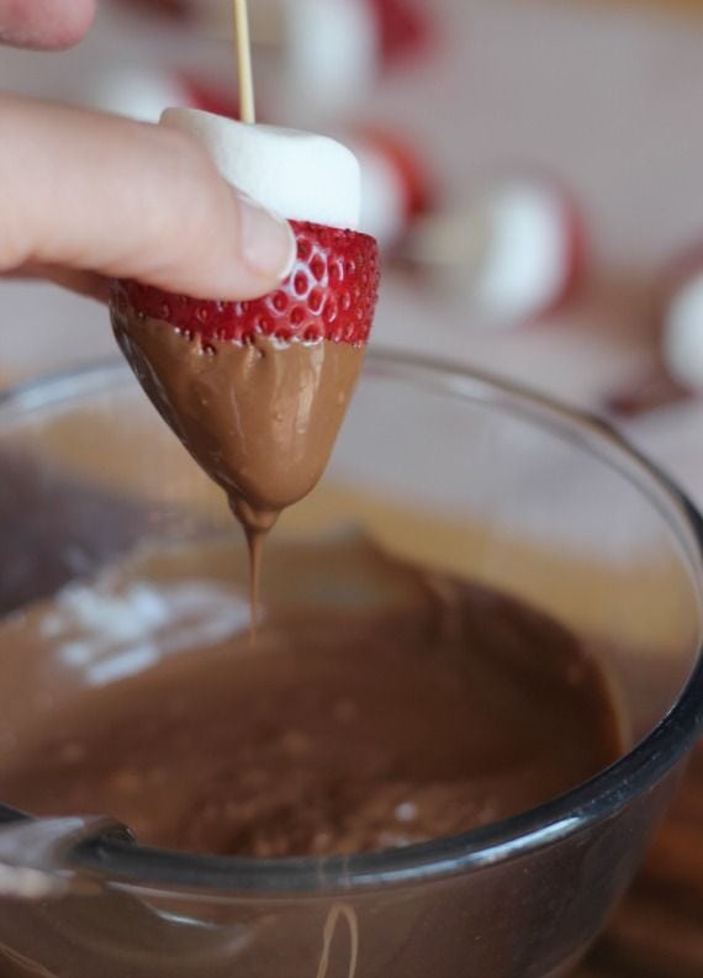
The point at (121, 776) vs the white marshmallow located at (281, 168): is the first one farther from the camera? Yes.
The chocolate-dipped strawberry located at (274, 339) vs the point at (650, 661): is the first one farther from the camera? No.
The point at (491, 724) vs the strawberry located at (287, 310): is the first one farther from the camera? Yes.
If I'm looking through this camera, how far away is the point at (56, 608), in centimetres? 43.8 cm.
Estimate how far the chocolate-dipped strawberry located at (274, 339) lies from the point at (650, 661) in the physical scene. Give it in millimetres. 107 mm.
